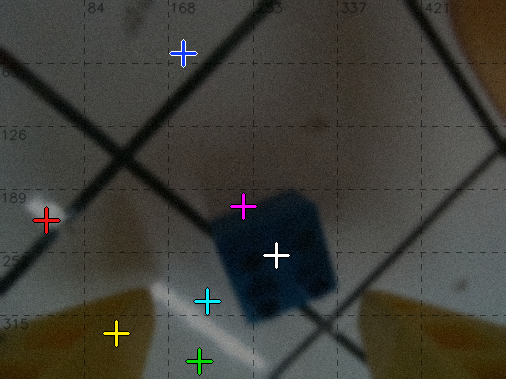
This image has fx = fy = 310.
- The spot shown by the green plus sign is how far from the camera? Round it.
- 12 cm
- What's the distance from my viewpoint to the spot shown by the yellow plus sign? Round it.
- 7 cm
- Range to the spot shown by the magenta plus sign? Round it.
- 11 cm
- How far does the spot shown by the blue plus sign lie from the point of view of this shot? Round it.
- 9 cm
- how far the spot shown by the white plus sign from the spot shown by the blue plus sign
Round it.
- 7 cm
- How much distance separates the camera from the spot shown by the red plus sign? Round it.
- 10 cm
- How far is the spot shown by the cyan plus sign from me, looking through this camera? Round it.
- 11 cm
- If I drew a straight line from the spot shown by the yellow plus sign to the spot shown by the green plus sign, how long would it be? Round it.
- 6 cm
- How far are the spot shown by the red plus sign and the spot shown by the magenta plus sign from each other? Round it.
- 6 cm
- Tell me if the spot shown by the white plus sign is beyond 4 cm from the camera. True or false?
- true
